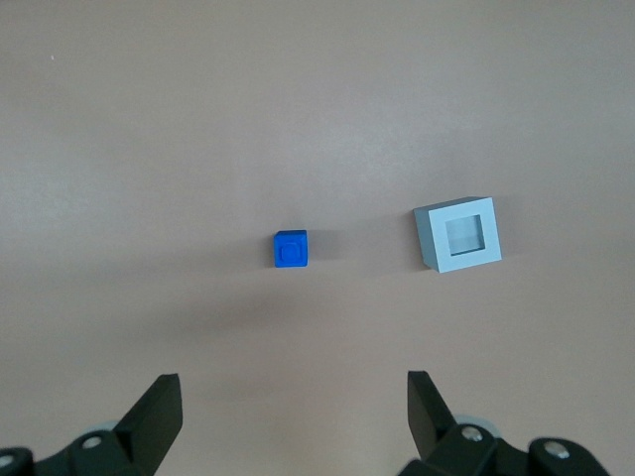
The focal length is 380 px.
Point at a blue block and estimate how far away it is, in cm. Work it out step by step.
Position in the image: (290, 242)
Edges: (291, 230), (291, 266)
Size in pixels = 266 - 230 = 36 px
Actual size ≈ 5.1 cm
Depth = focal length · actual size / size in pixels = 380 · 5.1 / 36 = 53.8 cm
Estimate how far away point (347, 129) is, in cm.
58.8
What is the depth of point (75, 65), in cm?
56.7
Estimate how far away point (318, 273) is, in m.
0.61
